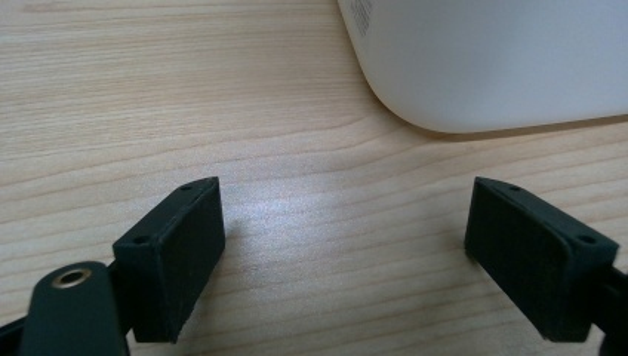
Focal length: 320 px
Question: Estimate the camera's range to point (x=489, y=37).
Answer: about 0.104 m

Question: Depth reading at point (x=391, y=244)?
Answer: about 0.131 m

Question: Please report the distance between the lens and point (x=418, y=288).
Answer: about 0.125 m

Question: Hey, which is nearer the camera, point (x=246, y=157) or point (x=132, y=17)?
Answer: point (x=246, y=157)

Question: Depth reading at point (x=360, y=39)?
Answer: about 0.149 m

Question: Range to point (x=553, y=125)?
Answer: about 0.162 m

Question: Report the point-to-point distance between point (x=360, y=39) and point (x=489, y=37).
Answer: about 0.060 m

